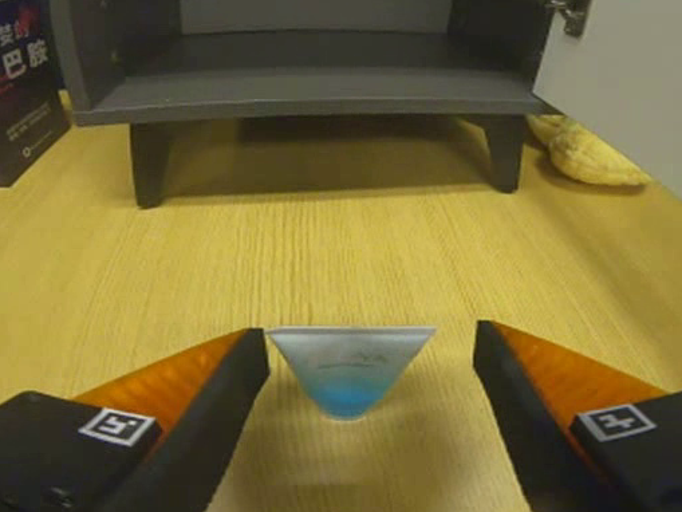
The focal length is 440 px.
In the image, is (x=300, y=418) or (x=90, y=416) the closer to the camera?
(x=90, y=416)

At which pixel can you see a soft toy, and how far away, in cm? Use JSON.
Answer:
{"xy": [592, 154], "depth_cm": 42.1}

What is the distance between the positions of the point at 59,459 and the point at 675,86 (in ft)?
1.135

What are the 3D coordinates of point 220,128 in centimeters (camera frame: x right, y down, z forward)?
(-14.7, -17.1, 49.1)

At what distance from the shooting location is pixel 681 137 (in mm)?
213

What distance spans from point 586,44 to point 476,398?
317 mm

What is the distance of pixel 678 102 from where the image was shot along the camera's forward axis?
204 millimetres

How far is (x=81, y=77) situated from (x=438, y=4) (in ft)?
1.757

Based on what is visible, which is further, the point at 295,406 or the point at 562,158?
the point at 562,158

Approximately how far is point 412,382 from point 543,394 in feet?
0.562

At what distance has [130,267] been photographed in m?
0.332

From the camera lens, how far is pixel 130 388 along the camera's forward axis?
0.358 feet

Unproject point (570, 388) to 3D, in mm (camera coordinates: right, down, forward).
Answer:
(60, 43, 102)

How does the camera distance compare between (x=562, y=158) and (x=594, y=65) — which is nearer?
(x=594, y=65)

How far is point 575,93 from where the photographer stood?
311 mm

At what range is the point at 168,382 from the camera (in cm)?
11.6

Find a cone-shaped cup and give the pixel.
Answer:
[350,366]

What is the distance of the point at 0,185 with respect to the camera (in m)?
0.403

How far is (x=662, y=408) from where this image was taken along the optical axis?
0.075 metres

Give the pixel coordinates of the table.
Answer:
[40,268]
